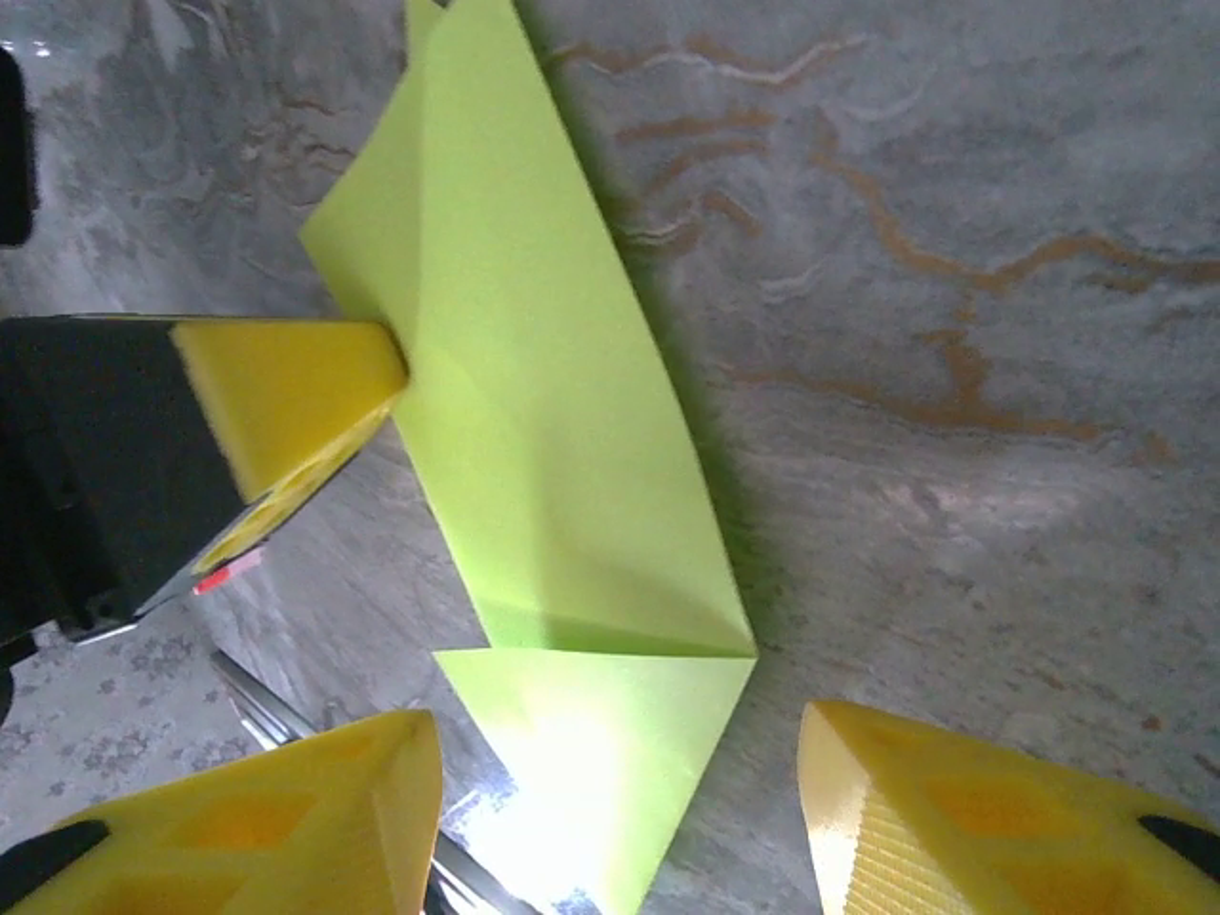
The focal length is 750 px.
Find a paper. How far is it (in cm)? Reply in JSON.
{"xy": [464, 237], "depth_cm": 12.2}
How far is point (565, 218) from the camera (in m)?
0.10
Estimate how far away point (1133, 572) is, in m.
0.07
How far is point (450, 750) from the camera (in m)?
0.26
